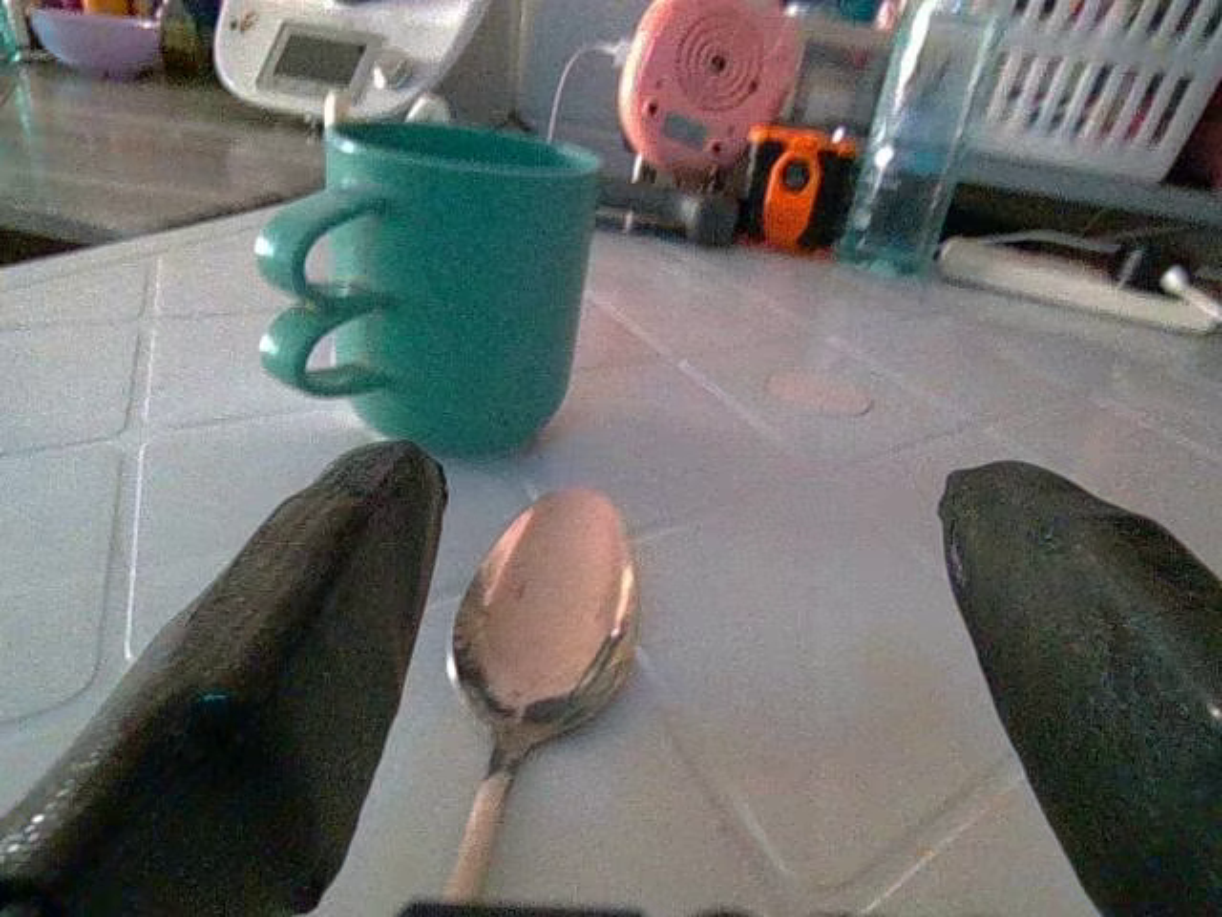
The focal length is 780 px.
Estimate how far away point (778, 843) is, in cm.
14.8
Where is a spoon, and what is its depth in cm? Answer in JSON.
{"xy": [545, 602], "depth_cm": 17.6}
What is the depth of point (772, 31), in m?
0.591
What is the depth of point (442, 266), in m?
0.200
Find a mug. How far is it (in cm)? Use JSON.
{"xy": [461, 277], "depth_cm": 20.2}
